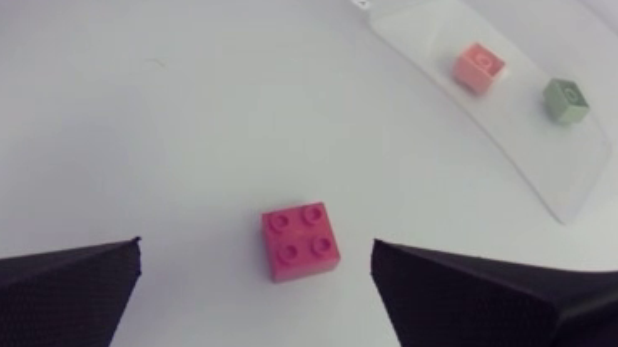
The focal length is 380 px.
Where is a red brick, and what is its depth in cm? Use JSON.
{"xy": [301, 241], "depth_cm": 17.4}
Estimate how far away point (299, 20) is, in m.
0.299
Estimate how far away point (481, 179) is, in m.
0.215
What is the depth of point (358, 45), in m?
0.282
